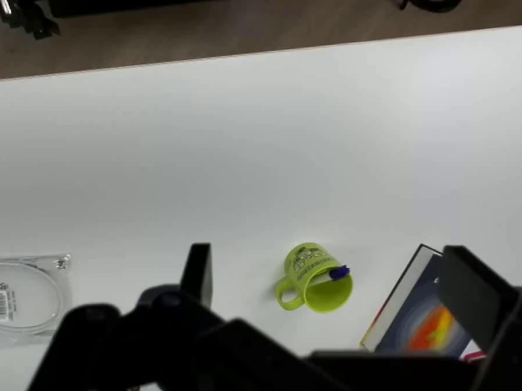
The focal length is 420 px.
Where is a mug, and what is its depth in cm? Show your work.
Pixel: (309, 262)
Edges: (283, 271), (350, 292)
Apparent span = sqrt((350 - 283)**2 + (292 - 271)**2) = 70 px
Actual span ~ 11.8 cm
Distance = focal length * actual span / apparent span = 420 * 11.8 / 70 = 70.8 cm
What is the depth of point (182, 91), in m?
0.608
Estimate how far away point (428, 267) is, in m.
0.798
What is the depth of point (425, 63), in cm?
69.5
